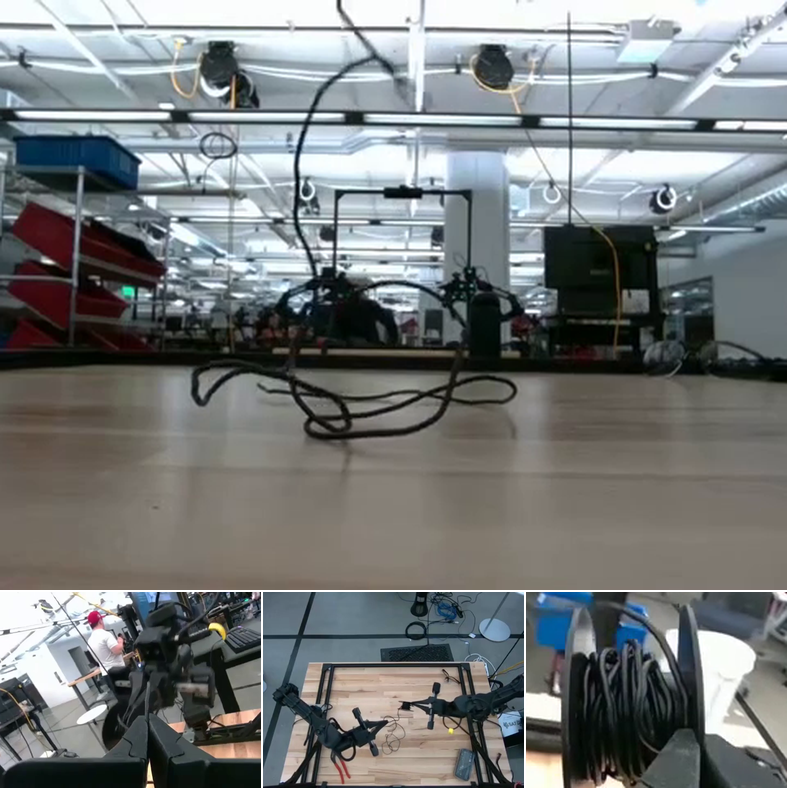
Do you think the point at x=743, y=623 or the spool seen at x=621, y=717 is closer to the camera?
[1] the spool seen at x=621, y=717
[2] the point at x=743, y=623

[1]

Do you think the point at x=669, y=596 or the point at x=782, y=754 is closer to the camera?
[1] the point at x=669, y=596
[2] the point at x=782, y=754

[2]

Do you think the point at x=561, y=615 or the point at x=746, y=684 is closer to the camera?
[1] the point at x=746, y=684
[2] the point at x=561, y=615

[2]

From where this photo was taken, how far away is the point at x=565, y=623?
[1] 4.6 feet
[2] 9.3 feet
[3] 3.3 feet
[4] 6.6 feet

[4]

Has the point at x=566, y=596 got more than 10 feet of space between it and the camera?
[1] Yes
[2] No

[2]

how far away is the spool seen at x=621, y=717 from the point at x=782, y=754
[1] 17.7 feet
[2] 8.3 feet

[2]

